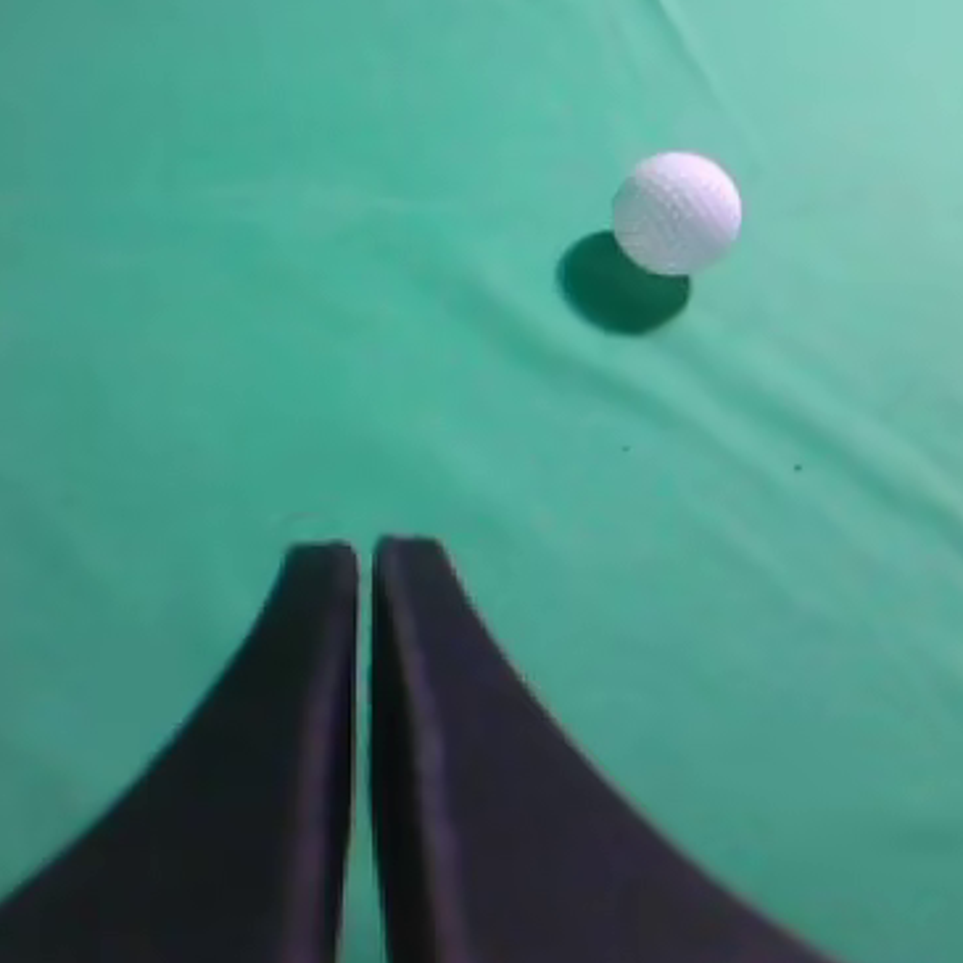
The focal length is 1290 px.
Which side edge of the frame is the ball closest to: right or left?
right
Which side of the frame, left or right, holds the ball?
right
